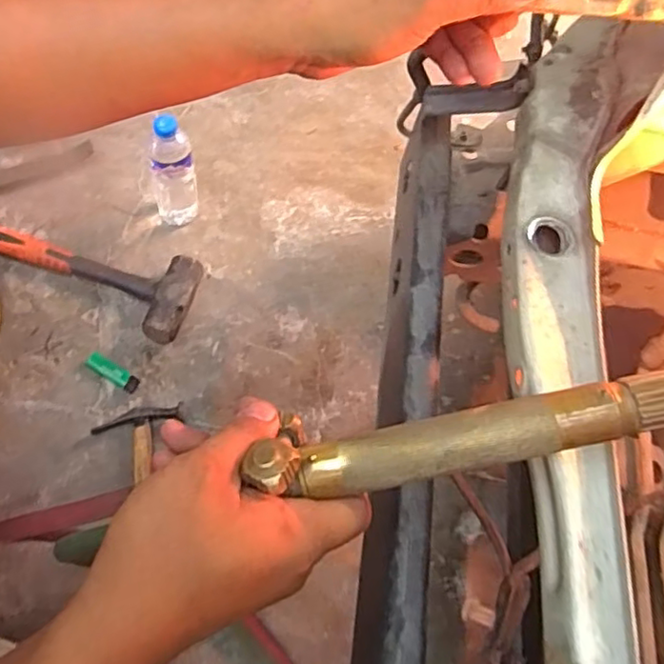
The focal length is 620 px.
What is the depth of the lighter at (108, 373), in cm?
86.8
